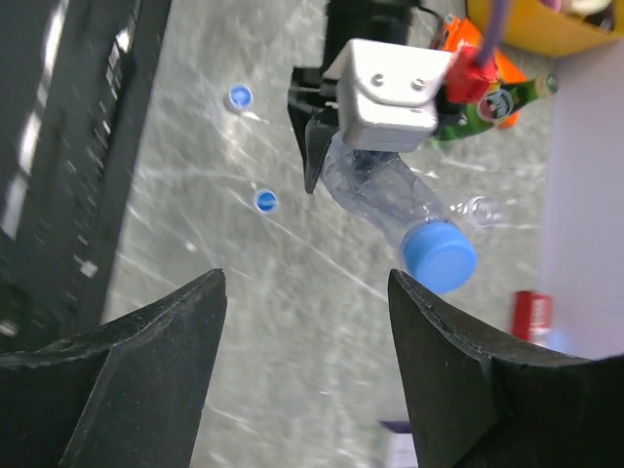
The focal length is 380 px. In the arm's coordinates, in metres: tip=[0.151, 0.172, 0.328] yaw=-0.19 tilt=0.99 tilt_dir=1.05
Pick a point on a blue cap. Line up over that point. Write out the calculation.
Blue cap: pixel (439, 255)
Spot straight below the gripper: (193, 257)
Offset right in the image ~ 0.056 m
Offset up in the image ~ 0.009 m
Image right, in the arm's axes = (cos(yaw), sin(yaw)) = (cos(-0.19), sin(-0.19)) = (0.982, -0.189)
Image up, in the arm's axes = (-sin(yaw), cos(yaw)) = (0.189, 0.982)
Move = offset right * image right + offset up * image up = 0.056 * (0.982, -0.189) + 0.009 * (0.189, 0.982) = (0.057, -0.002) m
New position = tip + move = (0.151, 0.172) + (0.057, -0.002) = (0.208, 0.170) m
Length of the move = sqrt(0.057**2 + (-0.002)**2) = 0.057 m
Lined up to begin with (within 0.02 m)? 0.057 >= 0.02, so no
